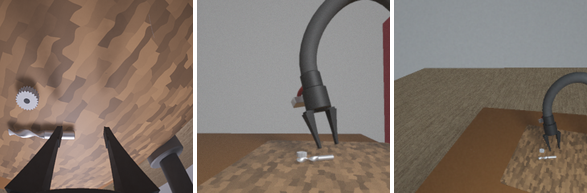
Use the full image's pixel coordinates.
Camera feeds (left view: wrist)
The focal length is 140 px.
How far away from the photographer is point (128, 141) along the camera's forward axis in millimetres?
222

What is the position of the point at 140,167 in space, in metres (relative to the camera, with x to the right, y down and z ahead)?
(0.762, 1.186, 2.061)

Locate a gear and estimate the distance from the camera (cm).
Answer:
(28, 94), 12.7 cm

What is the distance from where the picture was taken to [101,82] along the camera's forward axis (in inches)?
5.82

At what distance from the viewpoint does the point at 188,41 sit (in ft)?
0.450

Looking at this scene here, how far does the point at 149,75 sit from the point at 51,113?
12.5cm

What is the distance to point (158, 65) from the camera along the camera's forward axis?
0.149 meters

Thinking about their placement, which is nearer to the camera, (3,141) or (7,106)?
(7,106)

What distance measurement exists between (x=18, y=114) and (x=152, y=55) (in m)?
0.169

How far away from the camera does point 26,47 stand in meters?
0.110

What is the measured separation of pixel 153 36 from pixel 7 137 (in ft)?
0.752

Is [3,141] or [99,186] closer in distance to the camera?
[3,141]

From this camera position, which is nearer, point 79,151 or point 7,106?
point 7,106

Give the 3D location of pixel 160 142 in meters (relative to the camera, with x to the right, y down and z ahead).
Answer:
(0.132, 0.093, 0.254)

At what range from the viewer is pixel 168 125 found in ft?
0.736

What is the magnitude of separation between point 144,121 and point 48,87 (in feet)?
0.481

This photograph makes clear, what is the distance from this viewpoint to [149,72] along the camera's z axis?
15.3cm

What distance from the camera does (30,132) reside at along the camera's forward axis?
0.159 metres
